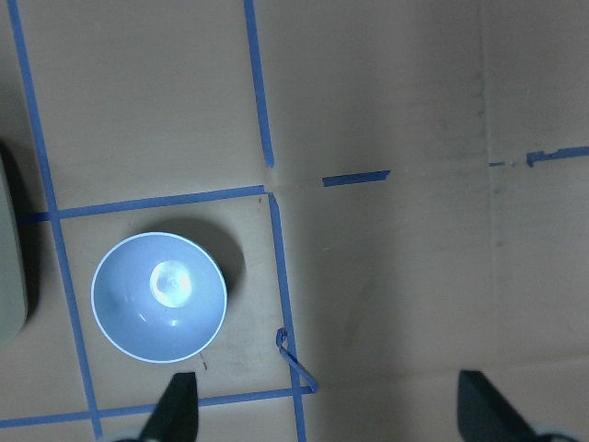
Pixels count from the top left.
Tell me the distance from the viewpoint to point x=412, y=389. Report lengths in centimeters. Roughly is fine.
50 cm
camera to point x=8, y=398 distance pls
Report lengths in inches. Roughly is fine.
20 in
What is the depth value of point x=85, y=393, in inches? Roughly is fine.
20 in
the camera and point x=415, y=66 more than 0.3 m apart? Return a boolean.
true
